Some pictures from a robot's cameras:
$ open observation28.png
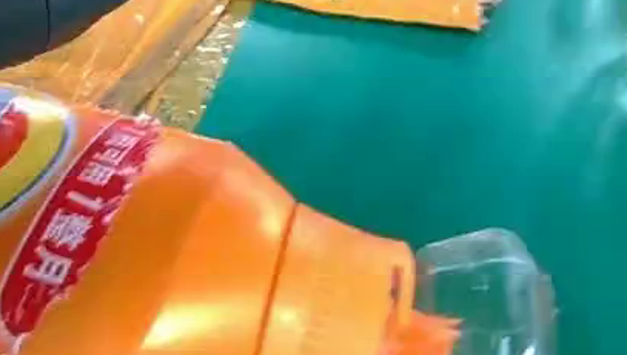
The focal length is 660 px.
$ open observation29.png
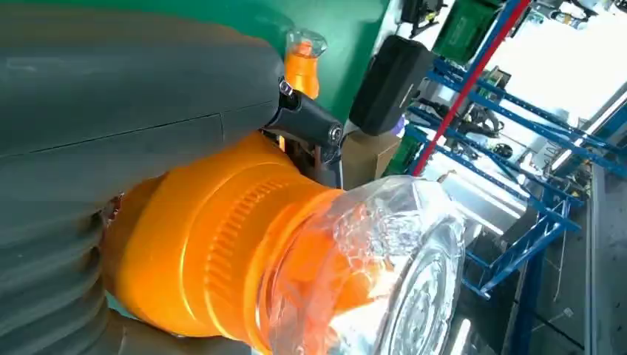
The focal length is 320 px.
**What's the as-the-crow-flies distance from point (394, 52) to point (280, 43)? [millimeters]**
406

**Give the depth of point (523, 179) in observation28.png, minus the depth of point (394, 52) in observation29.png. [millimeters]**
-547

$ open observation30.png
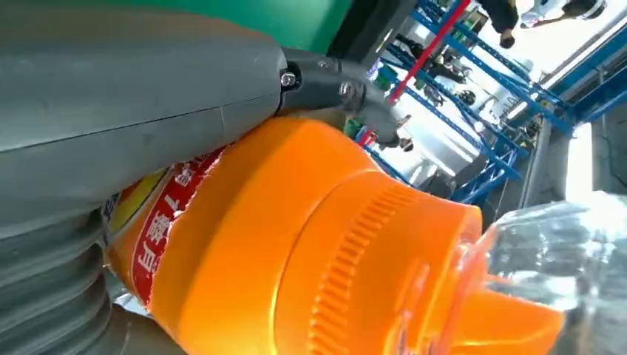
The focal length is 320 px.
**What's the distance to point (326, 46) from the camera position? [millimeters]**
828

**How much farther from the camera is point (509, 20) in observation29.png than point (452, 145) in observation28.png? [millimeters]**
1658

